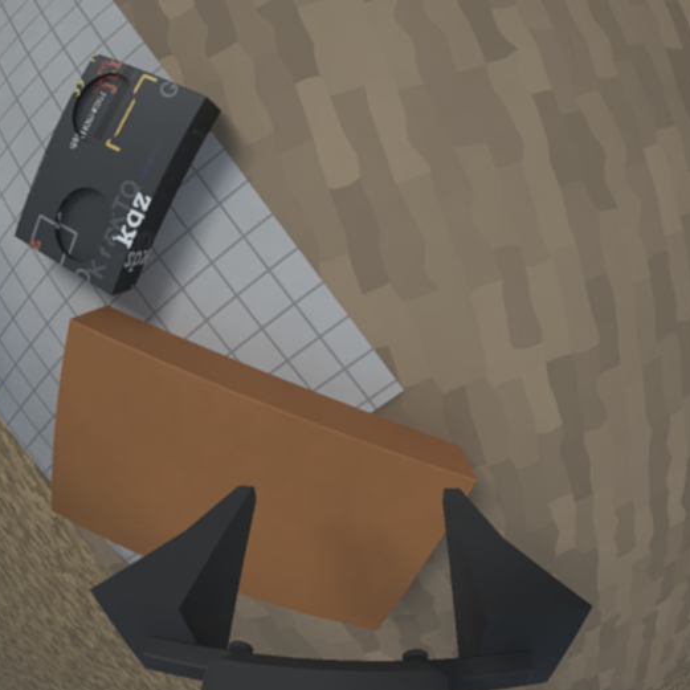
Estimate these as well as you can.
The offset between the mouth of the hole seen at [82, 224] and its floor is 4 millimeters.
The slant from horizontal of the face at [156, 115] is 0 deg.
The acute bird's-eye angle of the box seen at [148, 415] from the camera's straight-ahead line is 68 deg.
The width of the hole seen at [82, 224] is 37 millimeters.
